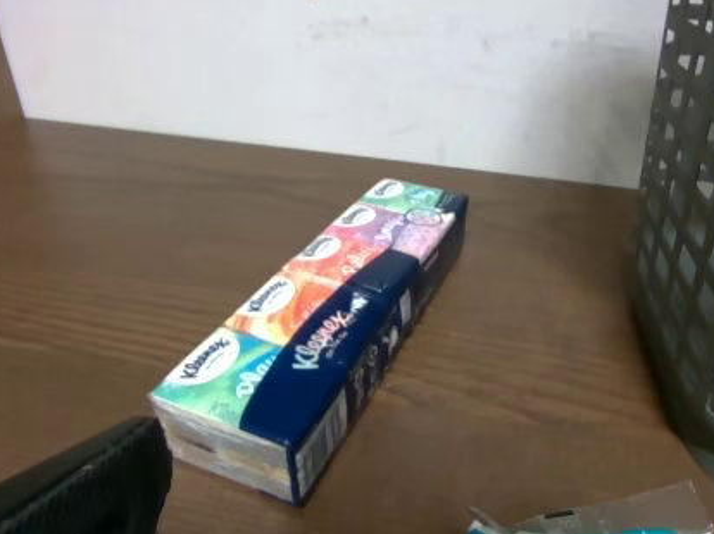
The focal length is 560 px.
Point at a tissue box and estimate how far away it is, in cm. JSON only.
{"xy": [263, 397], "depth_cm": 25.2}
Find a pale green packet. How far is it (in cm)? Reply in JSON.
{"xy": [604, 533], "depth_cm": 18.7}
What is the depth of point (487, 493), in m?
0.279
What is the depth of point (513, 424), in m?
0.317
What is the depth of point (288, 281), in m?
0.323
